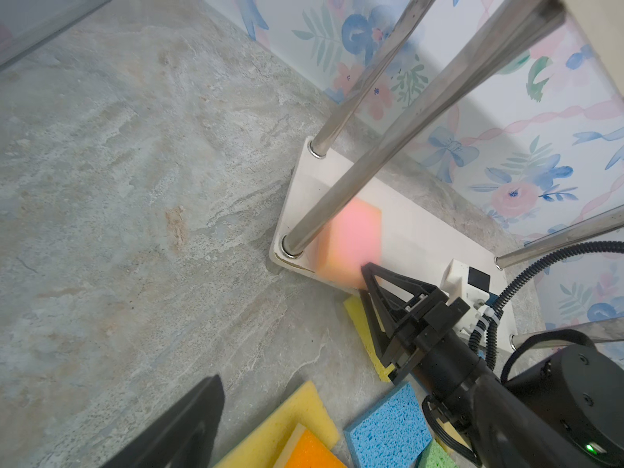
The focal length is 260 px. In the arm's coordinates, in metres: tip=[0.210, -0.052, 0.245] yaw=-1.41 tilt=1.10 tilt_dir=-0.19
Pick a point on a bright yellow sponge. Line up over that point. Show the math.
Bright yellow sponge: pixel (256, 452)
Spot straight below the gripper: (218, 394)
Gap right in the image ≈ 0.039 m
Gap up in the image ≈ -0.046 m
Image right, in the arm's axes = (cos(yaw), sin(yaw)) = (cos(-1.41), sin(-1.41)) = (0.160, -0.987)
Image up, in the arm's axes = (-sin(yaw), cos(yaw)) = (0.987, 0.160)
Move = gap right × image right + gap up × image up = 0.039 × (0.160, -0.987) + (-0.046) × (0.987, 0.160) = (-0.039, -0.046) m
New position = tip + move = (0.210, -0.052) + (-0.039, -0.046) = (0.171, -0.098) m
Distance to move = √((-0.039)² + (-0.046)²) = 0.060 m
Lined up before the move (within 0.02 m)? 0.060 ≥ 0.02, so no
